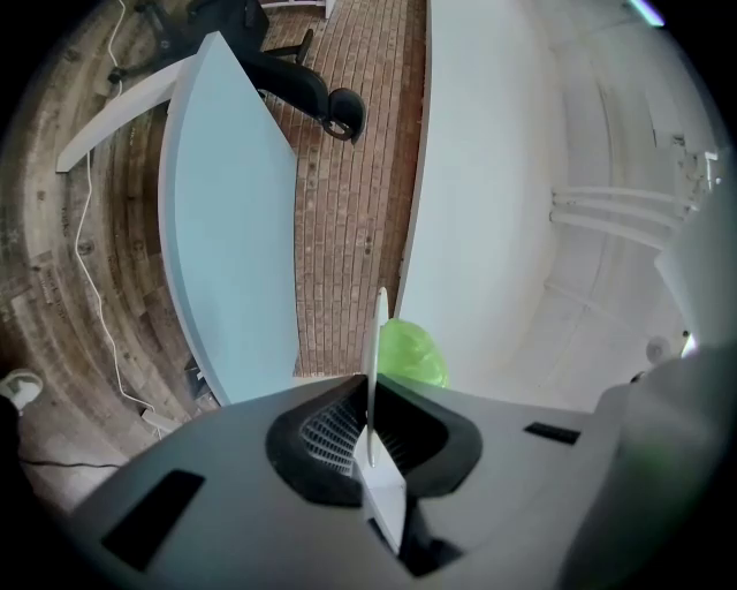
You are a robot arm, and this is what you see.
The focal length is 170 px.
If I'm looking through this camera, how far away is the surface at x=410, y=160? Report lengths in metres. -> ~0.85 m.
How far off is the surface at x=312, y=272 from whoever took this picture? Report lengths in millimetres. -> ~997 mm.
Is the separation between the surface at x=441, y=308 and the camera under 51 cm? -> No.
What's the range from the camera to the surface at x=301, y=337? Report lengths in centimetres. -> ~115 cm.
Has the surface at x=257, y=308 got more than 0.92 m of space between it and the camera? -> No.
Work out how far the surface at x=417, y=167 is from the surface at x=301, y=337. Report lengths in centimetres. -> ~129 cm.
